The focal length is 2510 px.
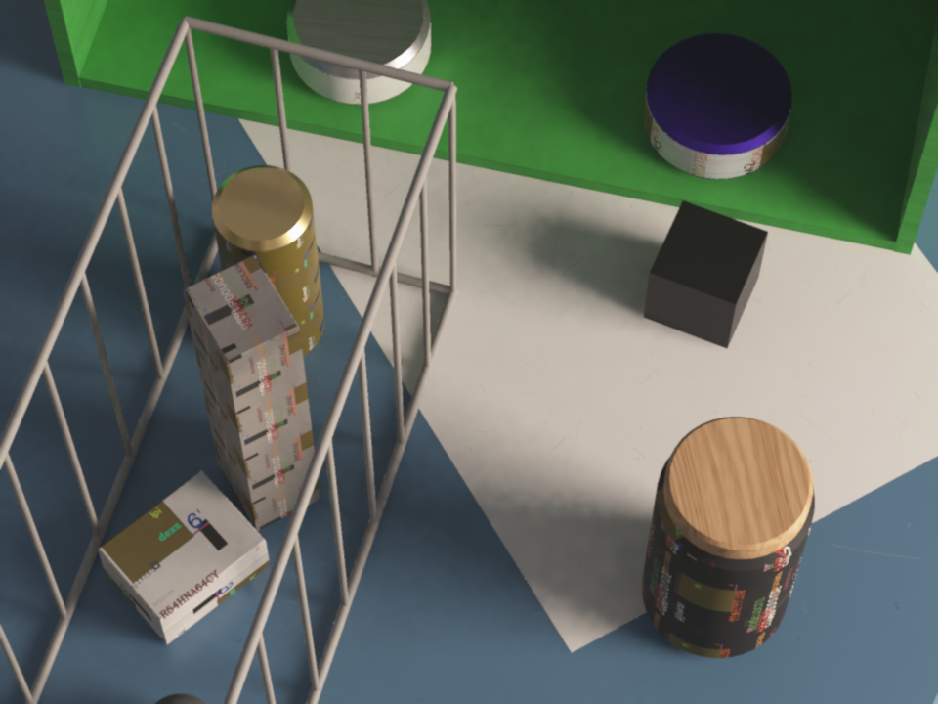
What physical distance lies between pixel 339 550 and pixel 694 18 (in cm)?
43.9

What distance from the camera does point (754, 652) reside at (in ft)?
4.40

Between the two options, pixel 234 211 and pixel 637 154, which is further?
pixel 637 154

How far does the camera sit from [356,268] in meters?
1.45

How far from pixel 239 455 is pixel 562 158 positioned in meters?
0.30

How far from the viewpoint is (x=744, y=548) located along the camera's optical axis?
121.4cm

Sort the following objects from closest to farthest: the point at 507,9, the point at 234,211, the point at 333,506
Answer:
the point at 333,506 → the point at 234,211 → the point at 507,9

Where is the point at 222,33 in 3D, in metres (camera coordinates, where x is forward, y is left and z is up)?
(1.271, 0.125, 0.161)

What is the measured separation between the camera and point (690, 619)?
129.6 centimetres

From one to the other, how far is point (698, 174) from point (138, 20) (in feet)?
1.16

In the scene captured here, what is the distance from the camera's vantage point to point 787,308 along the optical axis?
144.0 centimetres

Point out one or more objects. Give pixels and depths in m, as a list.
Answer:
- can [362,38]: 1.473 m
- box [185,556]: 1.329 m

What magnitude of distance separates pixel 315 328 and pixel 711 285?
0.731ft

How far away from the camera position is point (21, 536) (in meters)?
1.37

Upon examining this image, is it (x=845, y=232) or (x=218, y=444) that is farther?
(x=845, y=232)

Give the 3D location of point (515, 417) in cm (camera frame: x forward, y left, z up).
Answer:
(140.7, -2.6, -3.6)

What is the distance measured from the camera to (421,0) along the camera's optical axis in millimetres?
1487

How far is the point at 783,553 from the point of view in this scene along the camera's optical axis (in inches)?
48.48
